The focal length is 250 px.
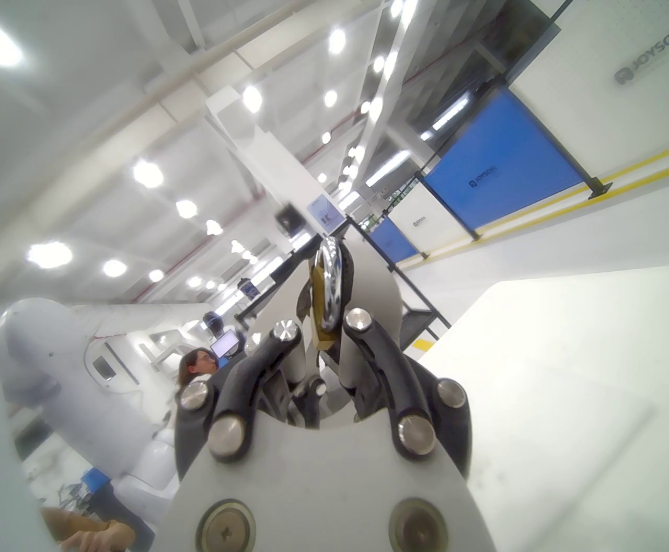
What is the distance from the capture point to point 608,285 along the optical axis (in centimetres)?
37.2

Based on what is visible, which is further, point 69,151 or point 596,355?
point 69,151

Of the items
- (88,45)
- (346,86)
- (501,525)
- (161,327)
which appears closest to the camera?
(501,525)

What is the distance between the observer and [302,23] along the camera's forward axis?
2.539 metres

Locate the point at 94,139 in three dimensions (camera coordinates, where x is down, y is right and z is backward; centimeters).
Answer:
(-118.1, -234.5, -227.9)

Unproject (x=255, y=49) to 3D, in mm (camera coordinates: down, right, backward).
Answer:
(-2179, -822, -2504)

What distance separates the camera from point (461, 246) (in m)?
3.170

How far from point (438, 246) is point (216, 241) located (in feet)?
13.343

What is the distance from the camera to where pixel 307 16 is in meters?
2.542

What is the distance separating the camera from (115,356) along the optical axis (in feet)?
14.358

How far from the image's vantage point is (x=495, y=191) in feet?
7.942

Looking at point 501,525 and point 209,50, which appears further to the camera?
point 209,50

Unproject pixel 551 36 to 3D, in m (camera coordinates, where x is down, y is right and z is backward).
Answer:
(-1.358, 1.302, -1.378)

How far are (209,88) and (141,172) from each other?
50.11 inches

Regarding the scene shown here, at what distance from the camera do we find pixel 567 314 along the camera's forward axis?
15.57 inches

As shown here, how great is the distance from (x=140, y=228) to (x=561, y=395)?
448.7 centimetres

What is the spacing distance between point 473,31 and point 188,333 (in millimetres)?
8495

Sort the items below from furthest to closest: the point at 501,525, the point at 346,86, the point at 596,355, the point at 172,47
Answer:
1. the point at 346,86
2. the point at 172,47
3. the point at 596,355
4. the point at 501,525

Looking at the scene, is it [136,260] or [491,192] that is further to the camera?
[136,260]

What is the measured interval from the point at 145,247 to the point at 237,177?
1831mm

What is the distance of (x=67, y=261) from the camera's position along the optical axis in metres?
2.976

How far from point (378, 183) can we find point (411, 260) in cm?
260.7

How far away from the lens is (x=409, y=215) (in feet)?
11.714
